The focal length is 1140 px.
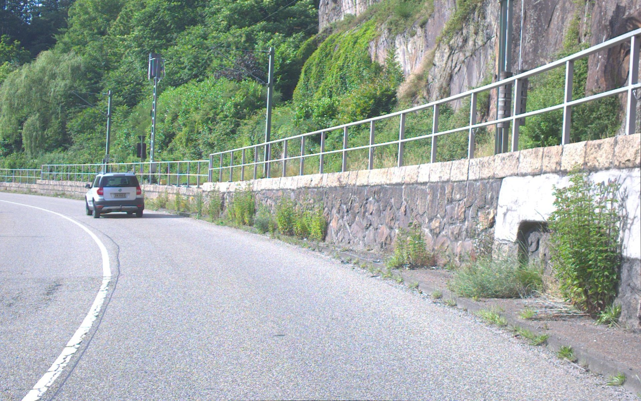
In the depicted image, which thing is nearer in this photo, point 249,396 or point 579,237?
point 249,396

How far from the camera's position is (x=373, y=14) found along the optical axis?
79.4 metres

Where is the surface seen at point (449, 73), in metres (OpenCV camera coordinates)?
(5.57, -5.18, 48.42)

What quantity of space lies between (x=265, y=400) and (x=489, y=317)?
14.6 feet

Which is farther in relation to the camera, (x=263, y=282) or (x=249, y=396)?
(x=263, y=282)

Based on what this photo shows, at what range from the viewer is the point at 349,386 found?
27.9 feet

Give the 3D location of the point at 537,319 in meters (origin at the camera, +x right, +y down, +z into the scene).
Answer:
(2.11, 1.18, 11.03)

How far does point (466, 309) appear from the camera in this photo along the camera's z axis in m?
13.2

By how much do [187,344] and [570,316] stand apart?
12.2 feet

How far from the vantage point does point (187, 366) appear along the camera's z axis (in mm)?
9540

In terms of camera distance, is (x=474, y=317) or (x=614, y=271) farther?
(x=474, y=317)

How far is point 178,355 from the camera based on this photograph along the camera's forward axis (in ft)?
33.0

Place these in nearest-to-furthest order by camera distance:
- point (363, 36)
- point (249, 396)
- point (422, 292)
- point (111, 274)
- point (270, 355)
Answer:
point (249, 396), point (270, 355), point (422, 292), point (111, 274), point (363, 36)

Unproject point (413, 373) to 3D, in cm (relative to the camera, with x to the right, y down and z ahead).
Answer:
(76, 139, 908)

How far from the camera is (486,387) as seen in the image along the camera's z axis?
828 cm

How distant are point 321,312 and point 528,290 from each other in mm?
2409

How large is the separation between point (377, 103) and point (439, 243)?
36064mm

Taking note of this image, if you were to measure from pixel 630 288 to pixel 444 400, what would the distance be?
3.32 meters

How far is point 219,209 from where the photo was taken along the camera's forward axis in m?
37.0

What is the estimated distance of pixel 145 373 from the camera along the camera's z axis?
914cm

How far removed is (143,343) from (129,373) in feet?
5.70

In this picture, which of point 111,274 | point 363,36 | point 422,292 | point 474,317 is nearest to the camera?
point 474,317

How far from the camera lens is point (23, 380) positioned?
893cm
